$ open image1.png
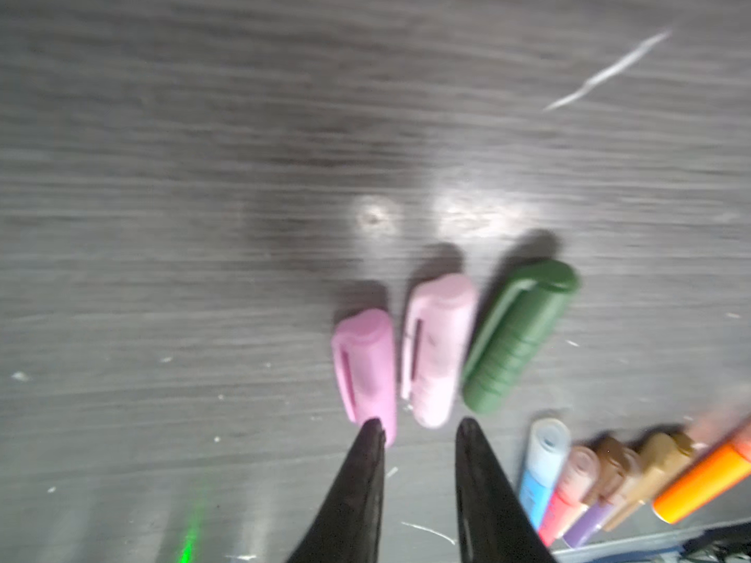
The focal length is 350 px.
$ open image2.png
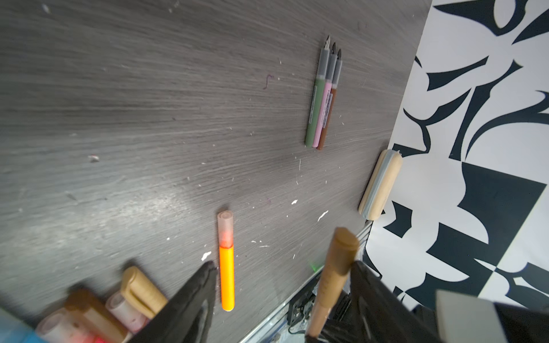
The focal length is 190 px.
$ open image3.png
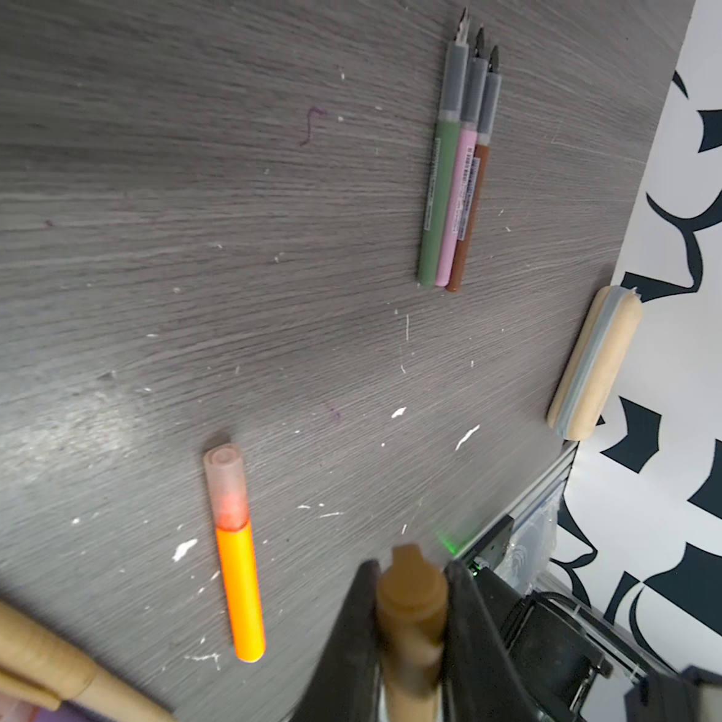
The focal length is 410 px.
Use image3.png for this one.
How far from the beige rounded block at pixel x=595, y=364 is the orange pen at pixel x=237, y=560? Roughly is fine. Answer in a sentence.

The distance from the orange pen at pixel x=237, y=560 to the beige rounded block at pixel x=595, y=364 is 411 millimetres.

